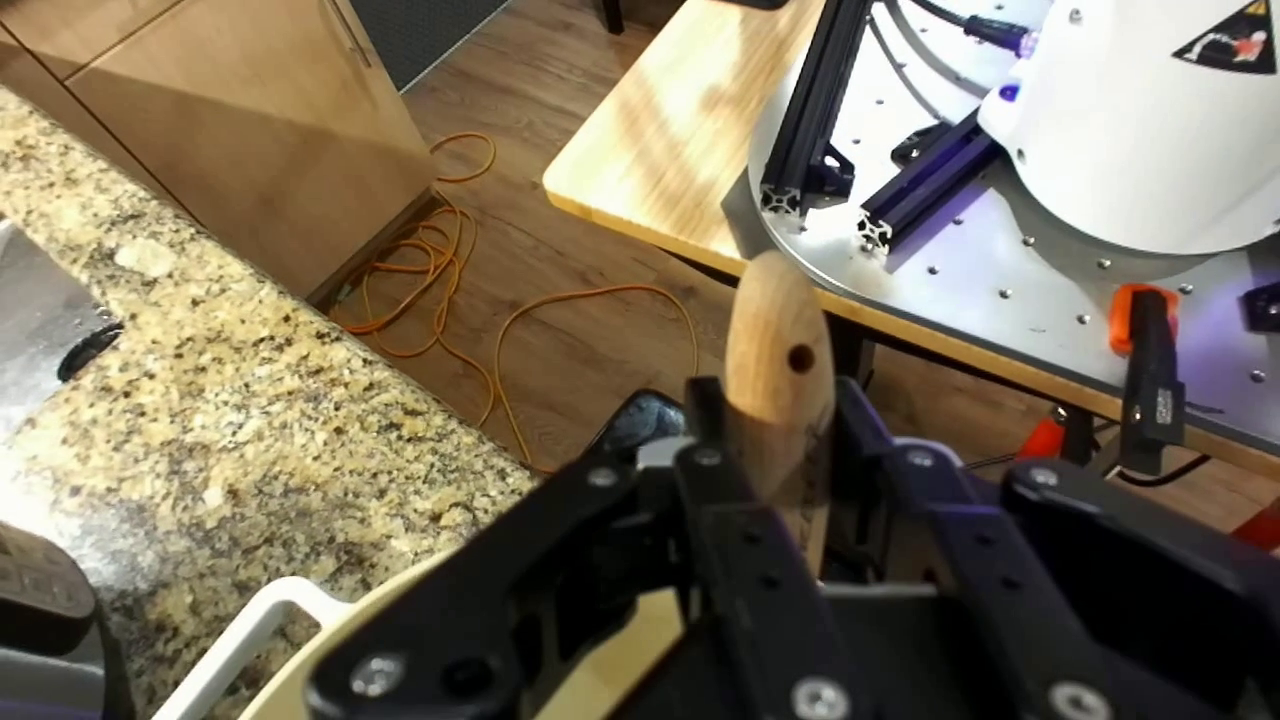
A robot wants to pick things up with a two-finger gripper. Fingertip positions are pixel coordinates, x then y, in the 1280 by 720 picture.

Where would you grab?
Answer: [[1075, 367], [1222, 412]]

